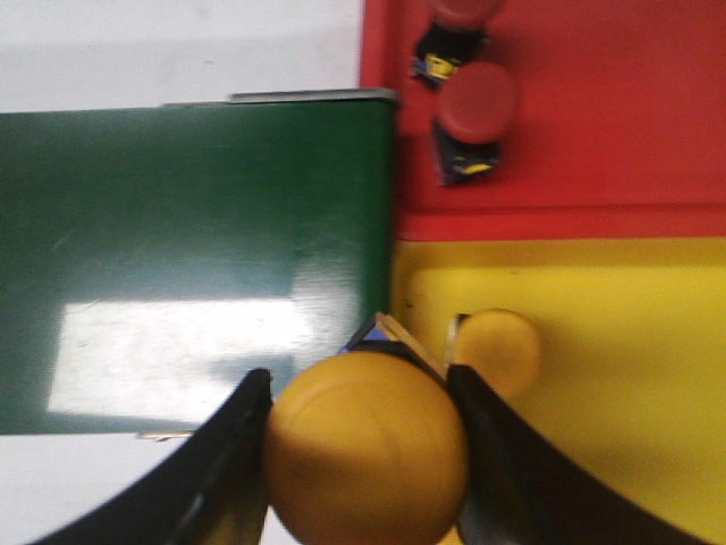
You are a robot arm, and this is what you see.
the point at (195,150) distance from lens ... 10.4 inches
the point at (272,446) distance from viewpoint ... 3.8 inches
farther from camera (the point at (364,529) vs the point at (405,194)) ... The point at (405,194)
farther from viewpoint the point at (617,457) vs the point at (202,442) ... The point at (617,457)
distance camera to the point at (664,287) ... 12.1 inches
